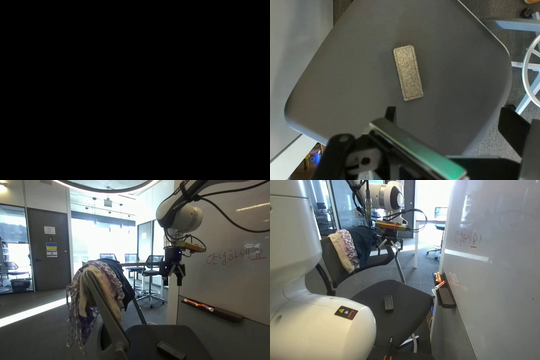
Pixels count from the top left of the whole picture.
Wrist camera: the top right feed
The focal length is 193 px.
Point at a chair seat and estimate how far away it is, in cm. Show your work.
Pixel: (361, 69)
Endpoints: (311, 60), (511, 78)
Size in pixels = √((511 - 311)² + (78 - 60)²) = 201 px
Real size ≈ 50.9 cm
Distance from the camera = focal length × real size / size in pixels = 193 × 50.9 / 201 = 48.9 cm
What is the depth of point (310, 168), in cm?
100.6
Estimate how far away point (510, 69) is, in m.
0.487
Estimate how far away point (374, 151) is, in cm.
10.9
